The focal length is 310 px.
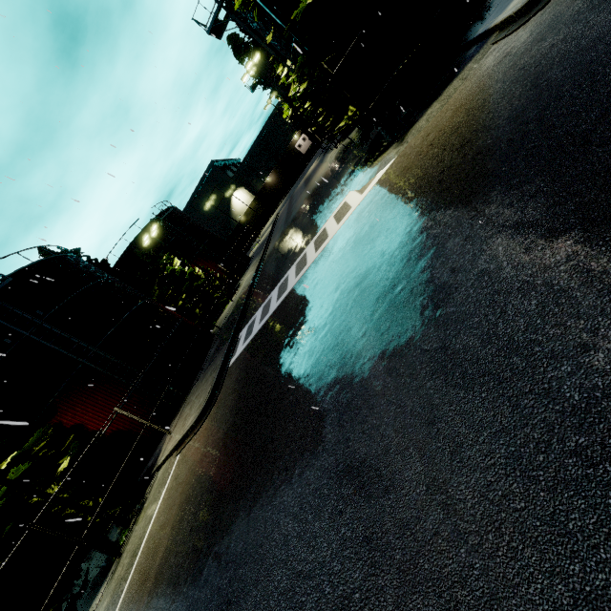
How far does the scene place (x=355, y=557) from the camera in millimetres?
3160

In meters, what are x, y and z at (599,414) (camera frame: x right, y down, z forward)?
(2.09, 0.78, 2.18)

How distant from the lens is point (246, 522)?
209 inches

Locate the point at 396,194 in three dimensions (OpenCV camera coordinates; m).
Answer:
(2.47, -3.02, 8.29)

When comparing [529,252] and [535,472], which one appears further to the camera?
[529,252]

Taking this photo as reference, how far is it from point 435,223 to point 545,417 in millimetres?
4019

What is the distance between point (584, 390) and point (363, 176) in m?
12.0

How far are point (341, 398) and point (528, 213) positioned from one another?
367cm

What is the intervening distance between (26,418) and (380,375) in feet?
64.6

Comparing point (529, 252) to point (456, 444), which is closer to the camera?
point (456, 444)

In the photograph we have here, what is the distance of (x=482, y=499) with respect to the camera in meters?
2.49

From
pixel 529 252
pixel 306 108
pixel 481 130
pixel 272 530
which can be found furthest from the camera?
pixel 306 108

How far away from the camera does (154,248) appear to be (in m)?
35.1

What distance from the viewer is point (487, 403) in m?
2.91

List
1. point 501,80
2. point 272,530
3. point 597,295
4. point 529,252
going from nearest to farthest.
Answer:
point 597,295
point 529,252
point 272,530
point 501,80

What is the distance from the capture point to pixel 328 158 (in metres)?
30.6

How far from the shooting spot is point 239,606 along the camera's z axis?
167 inches

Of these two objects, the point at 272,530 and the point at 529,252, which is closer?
the point at 529,252

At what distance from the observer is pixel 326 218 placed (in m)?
14.8

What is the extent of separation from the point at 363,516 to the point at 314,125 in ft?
103

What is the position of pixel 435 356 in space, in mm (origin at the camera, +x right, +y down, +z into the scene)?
(1617, 634, 3791)

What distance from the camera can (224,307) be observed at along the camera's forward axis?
33.9 metres

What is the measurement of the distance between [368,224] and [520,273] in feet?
19.1
